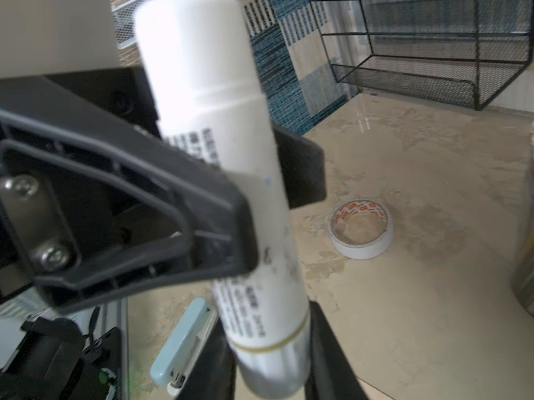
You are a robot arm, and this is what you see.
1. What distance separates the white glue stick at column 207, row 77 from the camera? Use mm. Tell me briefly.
50 millimetres, roughly.
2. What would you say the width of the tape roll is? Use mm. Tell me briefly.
Close to 89 millimetres.
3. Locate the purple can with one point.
I don't see the purple can anywhere in the frame.
